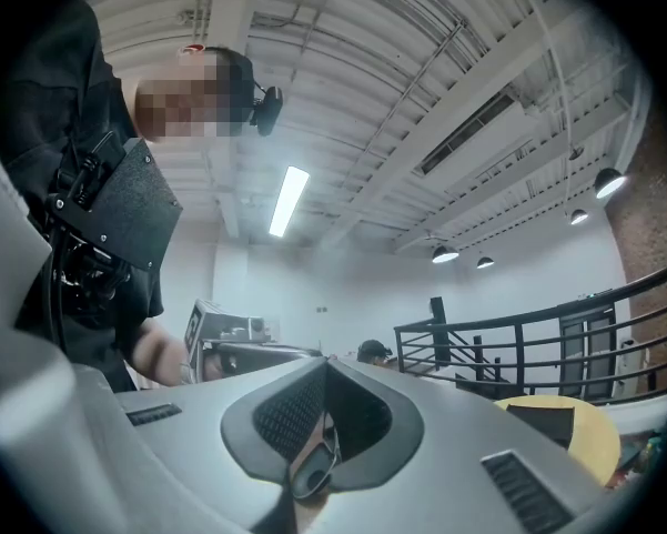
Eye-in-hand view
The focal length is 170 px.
When point <392, 147> and point <276, 252> are compared by distance to the camera, the closer is point <392, 147>.
Point <370, 178> appears at a camera distance of 10.3 ft.
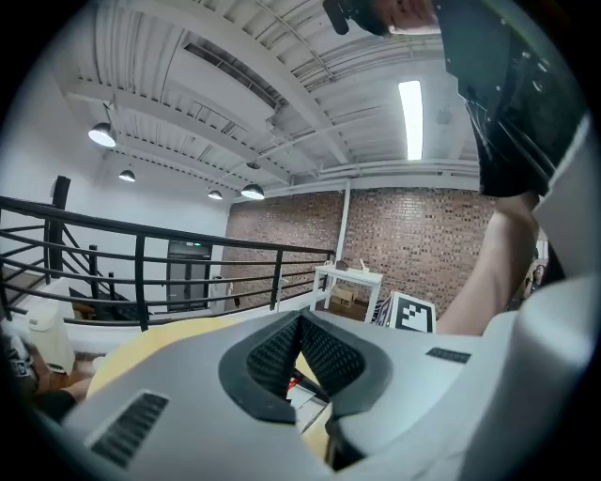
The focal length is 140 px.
When point <264, 307> and point <397, 202> are compared by distance to the camera, the closer is point <264, 307>.
Point <182, 205> appears at a camera distance of 20.8 ft.
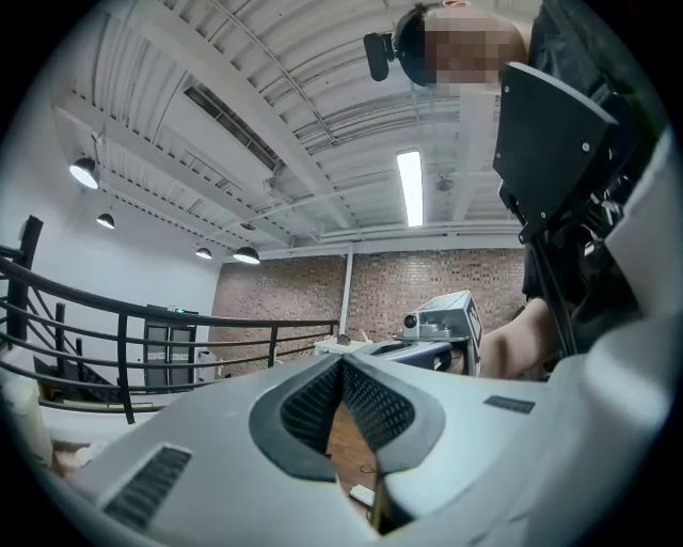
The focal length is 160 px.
When point <303, 274> and point <383, 270> are compared by distance to the camera, the closer is point <383, 270>.
Point <404, 187> appears at a camera distance of 6.9 ft.
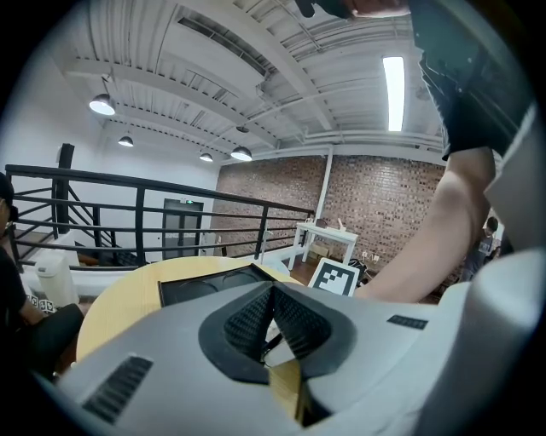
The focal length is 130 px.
When point <184, 137> and point <377, 119> are compared by distance to the camera, the closer is point <377, 119>.
Point <251, 127> appears at a camera distance of 13.8 ft.
